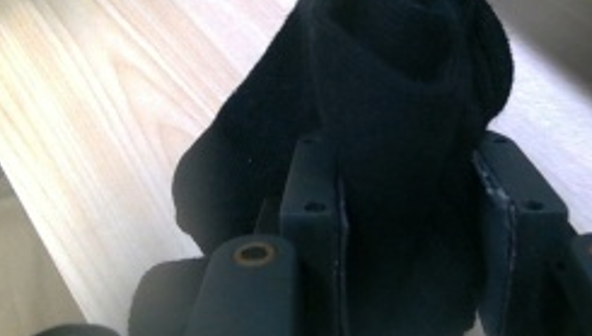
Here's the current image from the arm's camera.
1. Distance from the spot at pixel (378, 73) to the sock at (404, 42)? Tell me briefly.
roughly 0.3 in
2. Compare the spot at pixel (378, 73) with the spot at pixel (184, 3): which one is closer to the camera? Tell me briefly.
The spot at pixel (378, 73) is closest.
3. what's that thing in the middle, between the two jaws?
a piece of black fabric, probably a sock
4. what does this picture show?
a close-up of a dark gripper with a black, sock-like piece of fabric between its jaws, over a light wood-grain surface.
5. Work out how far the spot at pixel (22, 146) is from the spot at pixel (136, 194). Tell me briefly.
Estimated: 2.9 in.
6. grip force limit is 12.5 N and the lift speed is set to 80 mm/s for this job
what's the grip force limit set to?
12.5 N
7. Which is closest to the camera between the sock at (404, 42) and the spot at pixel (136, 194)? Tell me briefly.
The sock at (404, 42) is the nearer one.
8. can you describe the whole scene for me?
a dark gripper reaches in from the bottom of the view, with its two jaws on either side of a black piece of cloth that looks like a sock. behind it is a light surface with a wood grain pattern, and the right side looks paler and brighter.
